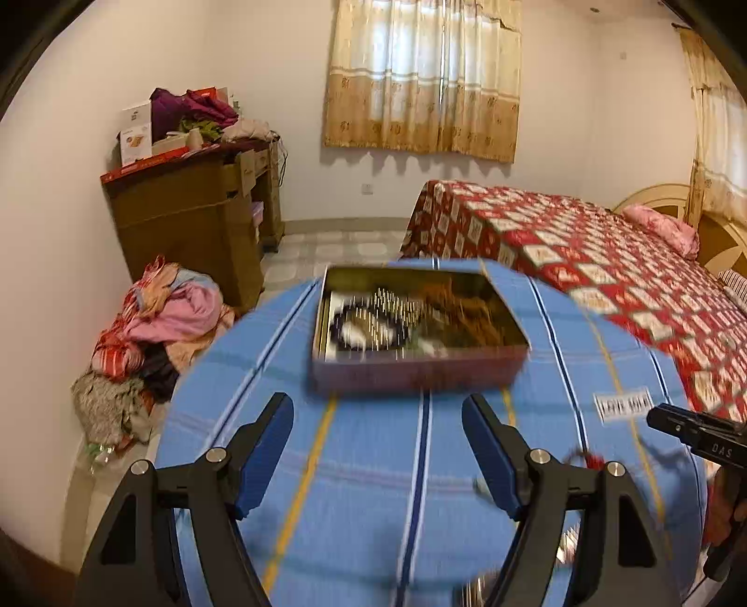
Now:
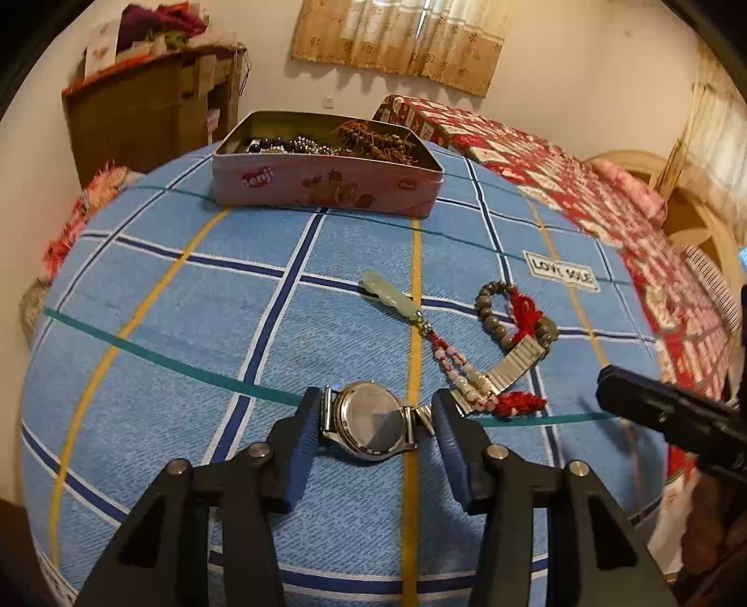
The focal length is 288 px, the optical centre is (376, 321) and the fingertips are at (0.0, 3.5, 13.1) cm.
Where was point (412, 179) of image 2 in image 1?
[504, 359]
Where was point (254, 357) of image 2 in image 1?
[405, 568]
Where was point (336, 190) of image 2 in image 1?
[439, 379]
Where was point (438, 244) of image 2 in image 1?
[527, 416]
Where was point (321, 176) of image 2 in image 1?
[426, 370]
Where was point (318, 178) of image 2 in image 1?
[423, 372]
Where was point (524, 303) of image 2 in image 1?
[596, 461]
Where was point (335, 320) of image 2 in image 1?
[462, 529]
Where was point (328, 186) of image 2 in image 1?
[432, 377]
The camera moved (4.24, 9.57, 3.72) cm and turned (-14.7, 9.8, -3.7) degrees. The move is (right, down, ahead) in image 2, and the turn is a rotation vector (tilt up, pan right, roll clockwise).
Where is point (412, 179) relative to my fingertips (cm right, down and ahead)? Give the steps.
Same point in image 1: (504, 359)
Lens distortion: too large to triangulate
Estimated depth ≈ 21.7 cm
Right of the camera ≈ 3.1 cm
Down from the camera ≈ -11.8 cm
From the fingertips = (right, down, depth) - fingertips = (3.1, -11.8, 21.7) - (0.0, 3.5, 13.1) = (3.1, -15.3, 8.6) cm
Is that point where the fingertips would close? no
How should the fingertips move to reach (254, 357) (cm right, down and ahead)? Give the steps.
Same point in image 1: (405, 568)
Lens distortion: too large to triangulate
Estimated depth ≈ 12.8 cm
Right of the camera ≈ -5.8 cm
Down from the camera ≈ 1.7 cm
From the fingertips = (right, down, depth) - fingertips = (-5.8, 1.7, 12.8) - (0.0, 3.5, 13.1) = (-5.8, -1.8, -0.3) cm
Is that point where the fingertips would close? no
